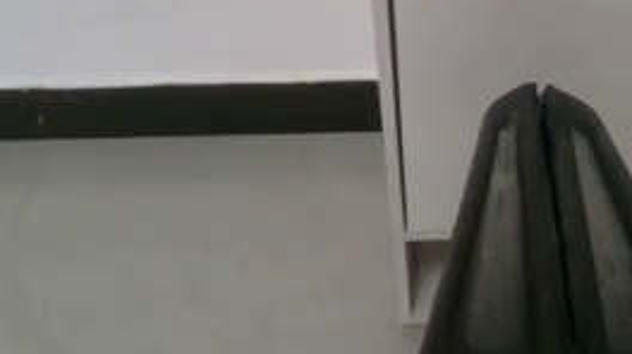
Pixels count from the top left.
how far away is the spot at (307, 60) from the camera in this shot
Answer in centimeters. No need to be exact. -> 69 cm
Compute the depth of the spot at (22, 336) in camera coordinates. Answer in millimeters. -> 662 mm
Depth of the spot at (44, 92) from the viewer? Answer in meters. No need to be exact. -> 0.73 m
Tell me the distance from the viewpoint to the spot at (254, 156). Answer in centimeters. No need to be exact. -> 73 cm
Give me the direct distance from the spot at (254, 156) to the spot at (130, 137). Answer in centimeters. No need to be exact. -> 12 cm
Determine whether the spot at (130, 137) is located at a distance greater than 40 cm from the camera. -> yep
